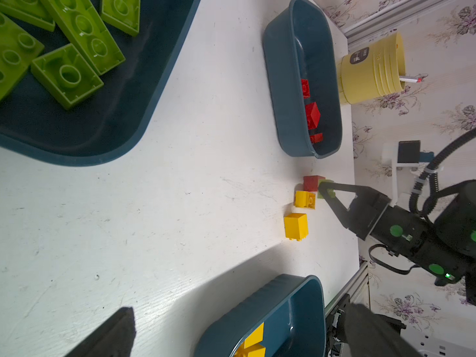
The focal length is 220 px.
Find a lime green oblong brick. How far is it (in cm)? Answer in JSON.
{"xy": [122, 18], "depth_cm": 20.7}
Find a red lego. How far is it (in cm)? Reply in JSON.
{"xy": [313, 116], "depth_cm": 43.6}
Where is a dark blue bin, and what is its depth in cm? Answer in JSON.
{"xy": [291, 46], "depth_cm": 32.7}
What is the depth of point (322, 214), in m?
0.54
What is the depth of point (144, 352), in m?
0.23
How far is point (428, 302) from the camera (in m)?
0.70
